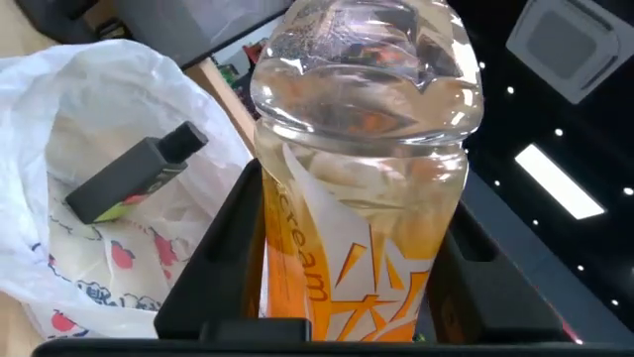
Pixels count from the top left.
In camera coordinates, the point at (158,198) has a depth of 378mm.
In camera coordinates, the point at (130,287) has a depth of 278mm.
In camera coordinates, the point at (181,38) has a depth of 511mm.
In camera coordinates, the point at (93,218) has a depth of 279mm.
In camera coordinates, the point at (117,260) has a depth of 285mm.
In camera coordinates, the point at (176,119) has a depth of 353mm.
